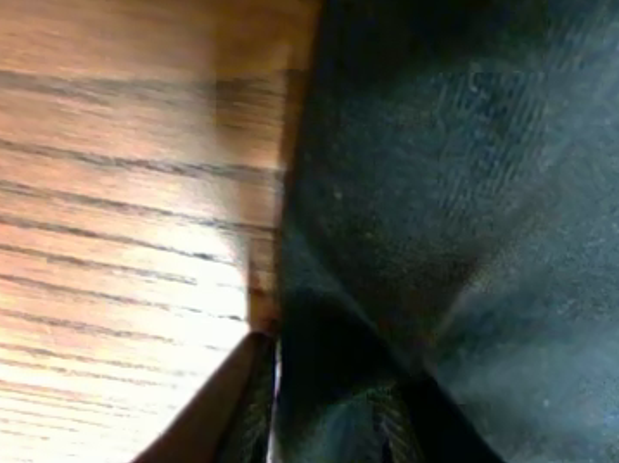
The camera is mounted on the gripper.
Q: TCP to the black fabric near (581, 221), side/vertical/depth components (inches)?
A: 1.5 inches right; 1.2 inches up; 0.1 inches back
